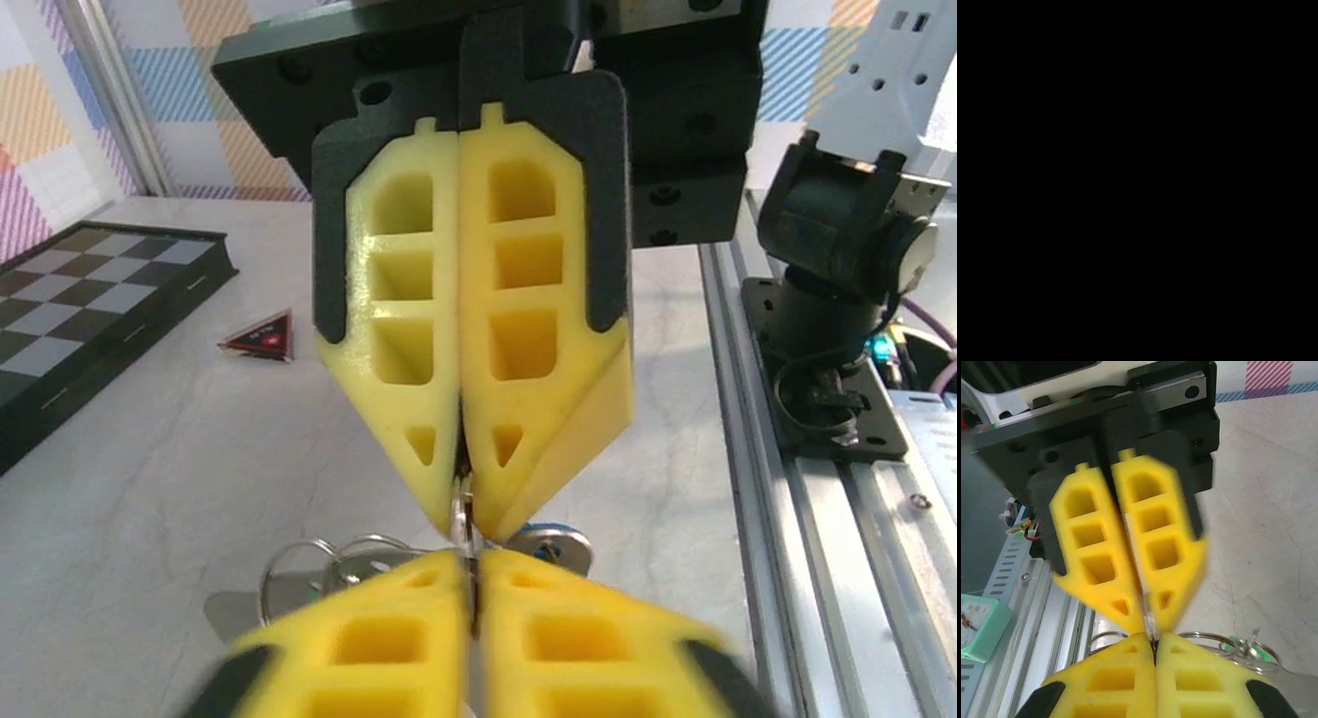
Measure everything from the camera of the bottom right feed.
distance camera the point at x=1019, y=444 Approximately 11.5cm.
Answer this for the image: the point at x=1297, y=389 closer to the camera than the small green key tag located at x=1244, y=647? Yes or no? No
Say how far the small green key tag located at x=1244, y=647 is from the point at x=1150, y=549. Close to 22.2cm.
